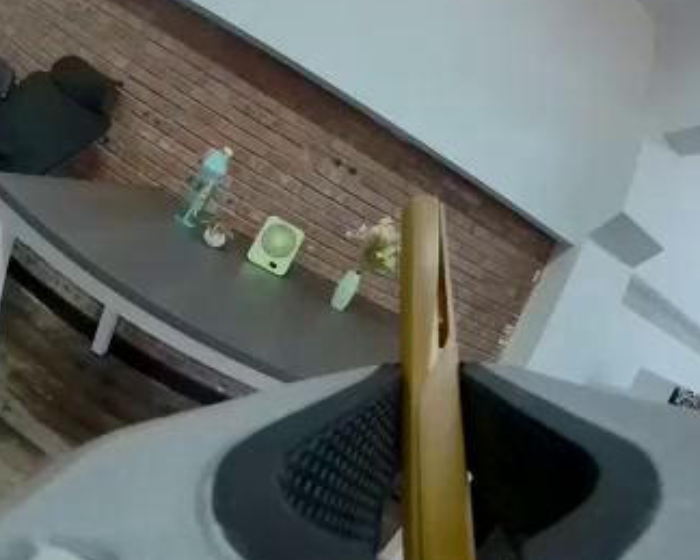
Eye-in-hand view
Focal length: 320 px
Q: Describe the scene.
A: A gripper is in the foreground of a tilted, wide-angle view of a room. Beyond it is a dark grey table holding a bottle, a small green device with a round front, and a vase of flowers. Behind the table are a brick-patterned surface, pale walls and a black chair.
Q: The point at pixel 431,424 — depth, in m? Use a full sentence.
A: From where the picture was taken, the point at pixel 431,424 is about 0.11 m away.
Q: Which one's nearer, the spot at 487,124 or the spot at 558,262? Use a full sentence.
A: Of the spot at 487,124 and the spot at 558,262, the lower depth value goes to the spot at 487,124.
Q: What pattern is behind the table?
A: There is a reddish-brown brick pattern behind the table.
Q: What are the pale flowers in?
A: The pale flowers are in a light green vase.
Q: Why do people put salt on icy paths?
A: Salt lowers the freezing point of water, which helps the ice melt.
